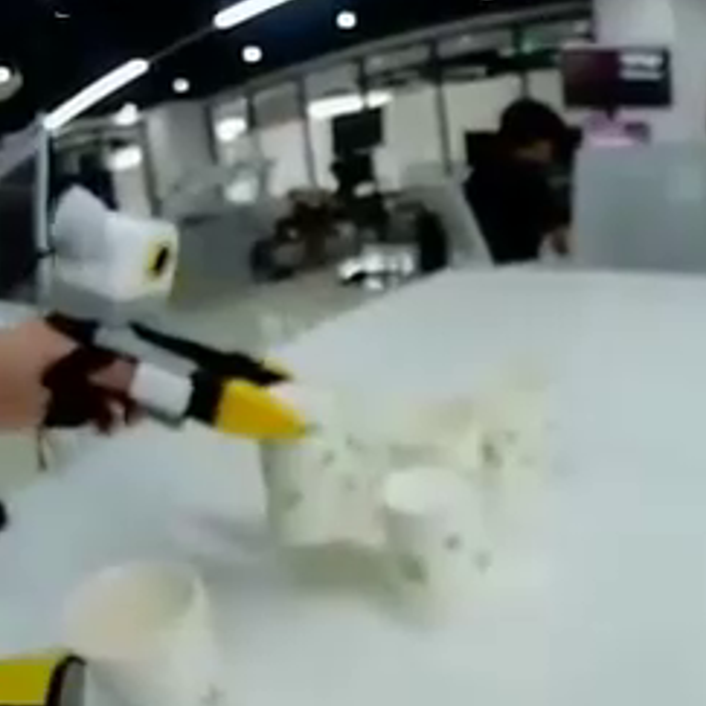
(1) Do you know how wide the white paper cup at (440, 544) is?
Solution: about 5.5 cm
